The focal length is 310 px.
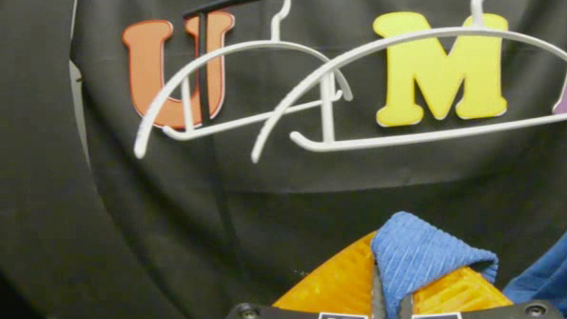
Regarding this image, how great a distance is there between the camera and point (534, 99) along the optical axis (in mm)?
546

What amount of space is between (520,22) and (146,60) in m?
0.906

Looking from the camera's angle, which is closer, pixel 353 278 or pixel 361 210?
pixel 353 278

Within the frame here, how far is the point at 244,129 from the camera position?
25.87 inches

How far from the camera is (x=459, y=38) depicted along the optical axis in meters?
0.523

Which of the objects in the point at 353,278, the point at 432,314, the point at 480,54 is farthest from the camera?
the point at 480,54

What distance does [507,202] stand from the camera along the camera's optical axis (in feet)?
2.150

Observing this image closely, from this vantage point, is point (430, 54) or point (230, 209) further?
point (230, 209)

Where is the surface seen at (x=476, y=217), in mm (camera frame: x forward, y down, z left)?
(687, 203, -490)

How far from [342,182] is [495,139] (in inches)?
15.35

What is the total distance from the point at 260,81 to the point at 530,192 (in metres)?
0.772

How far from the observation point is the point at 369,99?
611mm

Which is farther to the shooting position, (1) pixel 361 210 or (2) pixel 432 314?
(1) pixel 361 210

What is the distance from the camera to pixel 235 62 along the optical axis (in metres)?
0.612

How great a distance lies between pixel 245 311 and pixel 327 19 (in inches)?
24.08

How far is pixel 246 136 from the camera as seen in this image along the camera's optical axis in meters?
0.661

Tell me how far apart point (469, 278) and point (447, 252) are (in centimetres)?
1.8

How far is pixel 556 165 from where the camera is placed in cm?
58.0

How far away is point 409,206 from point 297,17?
1.814 ft

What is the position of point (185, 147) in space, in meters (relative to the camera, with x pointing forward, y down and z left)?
(0.682, -0.021, 0.230)

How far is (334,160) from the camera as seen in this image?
65.7 cm

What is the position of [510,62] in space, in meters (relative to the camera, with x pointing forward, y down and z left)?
(0.534, -0.250, -0.528)

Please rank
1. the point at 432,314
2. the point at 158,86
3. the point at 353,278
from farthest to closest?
the point at 158,86 → the point at 353,278 → the point at 432,314
